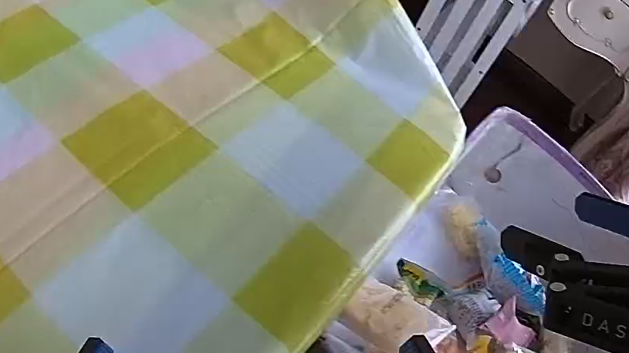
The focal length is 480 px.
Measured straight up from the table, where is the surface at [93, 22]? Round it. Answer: Approximately 0 cm
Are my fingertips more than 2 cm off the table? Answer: Yes
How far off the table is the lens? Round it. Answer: Approximately 17 cm
